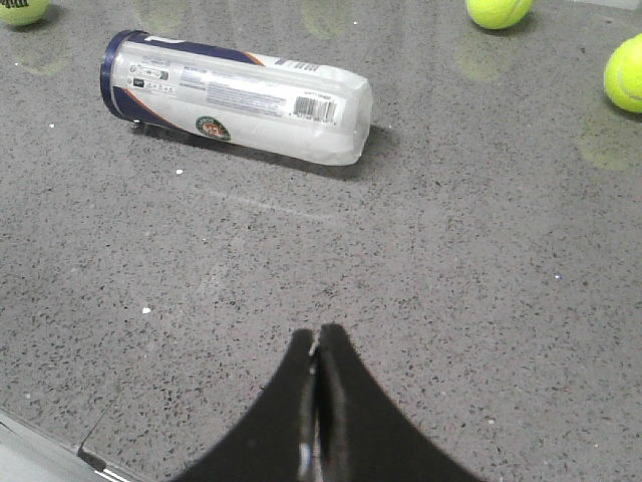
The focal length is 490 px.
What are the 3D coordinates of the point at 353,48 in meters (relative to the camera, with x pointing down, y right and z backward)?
(-0.194, 0.038, -0.532)

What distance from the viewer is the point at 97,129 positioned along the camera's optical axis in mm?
452

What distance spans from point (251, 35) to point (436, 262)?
0.359m

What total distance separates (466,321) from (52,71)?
0.478 meters

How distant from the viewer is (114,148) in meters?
0.434

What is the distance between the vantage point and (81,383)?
0.965ft

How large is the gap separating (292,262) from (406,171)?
0.422 ft

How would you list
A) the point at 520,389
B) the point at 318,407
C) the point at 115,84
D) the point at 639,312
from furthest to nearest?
the point at 115,84
the point at 639,312
the point at 520,389
the point at 318,407

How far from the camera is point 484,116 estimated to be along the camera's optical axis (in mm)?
448

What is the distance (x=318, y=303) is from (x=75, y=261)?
0.177 meters

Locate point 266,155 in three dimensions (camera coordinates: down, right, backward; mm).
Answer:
(-64, -44, -423)

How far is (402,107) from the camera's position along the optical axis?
461 mm

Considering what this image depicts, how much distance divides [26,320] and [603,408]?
13.85 inches

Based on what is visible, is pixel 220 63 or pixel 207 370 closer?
pixel 207 370

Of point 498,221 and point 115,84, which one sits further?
point 115,84

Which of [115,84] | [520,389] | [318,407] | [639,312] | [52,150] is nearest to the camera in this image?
[318,407]

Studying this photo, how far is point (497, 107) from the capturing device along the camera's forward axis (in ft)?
1.498

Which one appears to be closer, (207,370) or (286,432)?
(286,432)

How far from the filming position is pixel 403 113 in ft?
1.494

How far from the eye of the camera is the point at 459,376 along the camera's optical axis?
0.289 metres

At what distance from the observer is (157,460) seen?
0.868ft

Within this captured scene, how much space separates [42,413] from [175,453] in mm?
83

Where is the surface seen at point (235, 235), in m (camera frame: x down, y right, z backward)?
(0.004, -0.061, -0.365)
